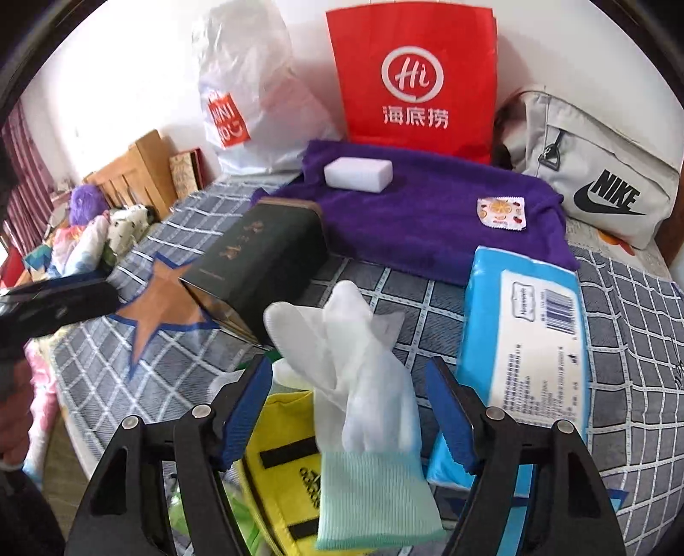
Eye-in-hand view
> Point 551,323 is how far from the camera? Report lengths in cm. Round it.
The camera is 12 cm from point 551,323.
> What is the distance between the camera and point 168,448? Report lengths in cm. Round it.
About 6 cm from the camera.
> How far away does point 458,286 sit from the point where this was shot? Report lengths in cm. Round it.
The camera is 22 cm from point 458,286.
